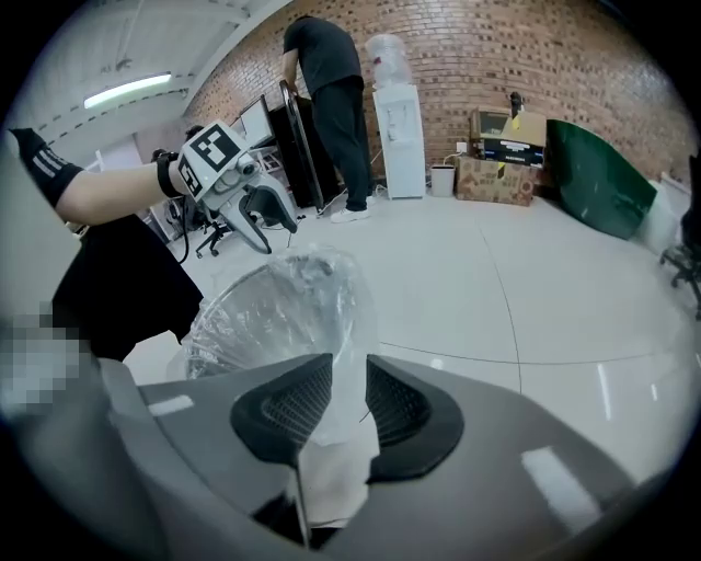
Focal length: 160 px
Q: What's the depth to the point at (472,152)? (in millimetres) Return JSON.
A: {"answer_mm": 1060}
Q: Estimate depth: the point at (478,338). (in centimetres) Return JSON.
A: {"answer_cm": 36.6}
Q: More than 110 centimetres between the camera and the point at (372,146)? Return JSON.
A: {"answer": true}
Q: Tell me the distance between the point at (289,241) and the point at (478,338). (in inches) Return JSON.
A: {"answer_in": 44.1}
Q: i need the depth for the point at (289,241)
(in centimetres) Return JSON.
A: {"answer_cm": 108.2}
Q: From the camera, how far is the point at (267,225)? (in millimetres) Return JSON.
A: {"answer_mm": 1506}
